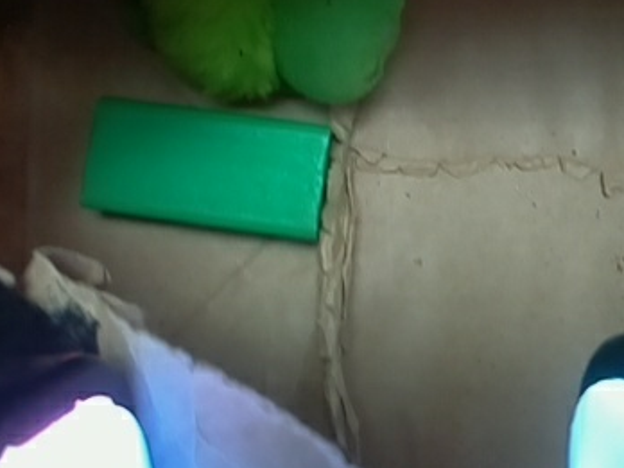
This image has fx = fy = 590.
Need depth of the block at (210, 169) from the camera. 15.1 centimetres
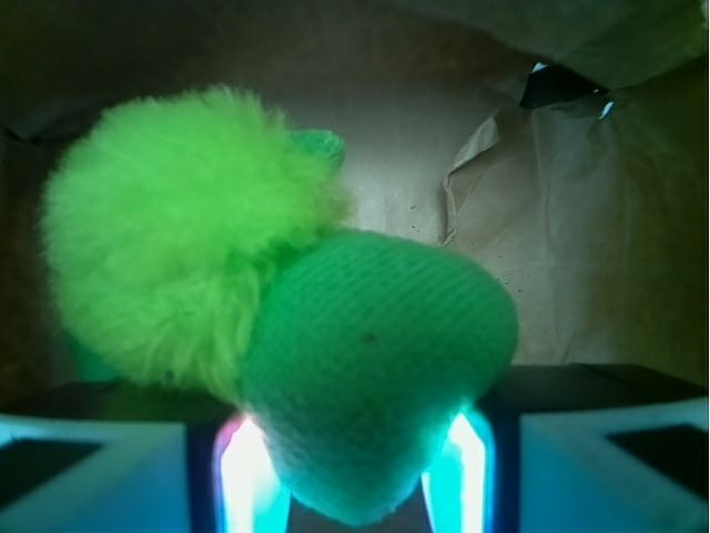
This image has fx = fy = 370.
Need depth of the point at (535, 118) from the camera. 15.5 centimetres
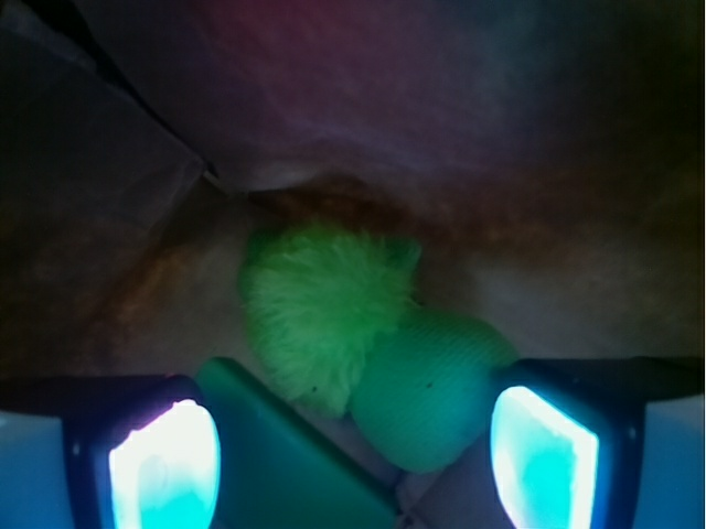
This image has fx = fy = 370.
Need depth of the point at (226, 254) from the camera. 10.4 centimetres
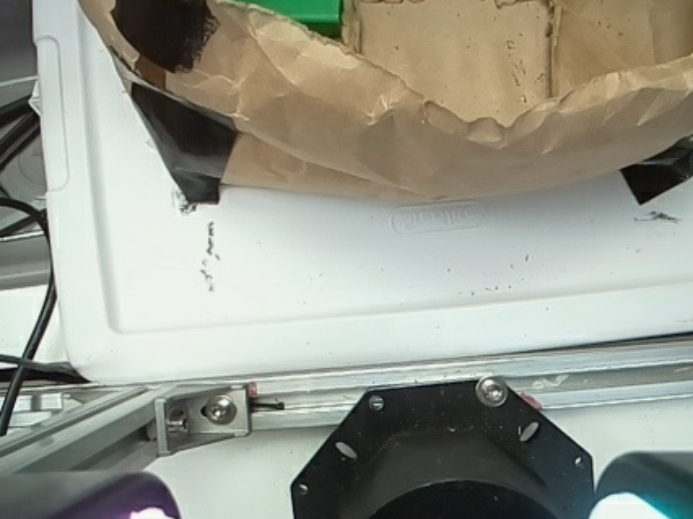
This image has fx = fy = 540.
Need depth of the point at (658, 87) from the camera. 15.0 centimetres
